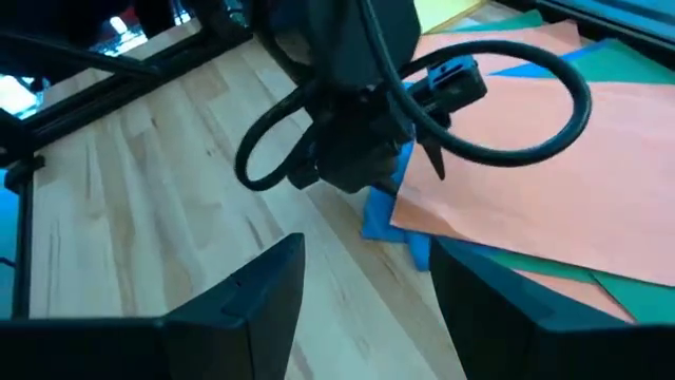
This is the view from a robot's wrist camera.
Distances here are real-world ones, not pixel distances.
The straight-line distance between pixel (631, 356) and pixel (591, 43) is 51 centimetres.
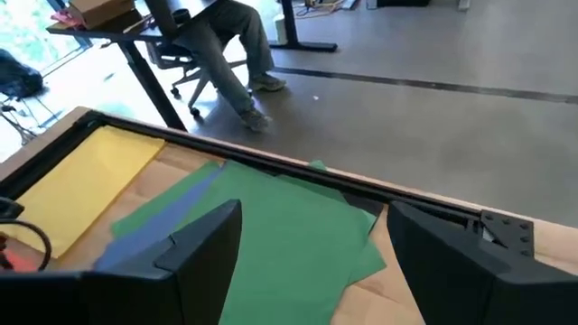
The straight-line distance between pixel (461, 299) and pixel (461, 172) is 159 centimetres.
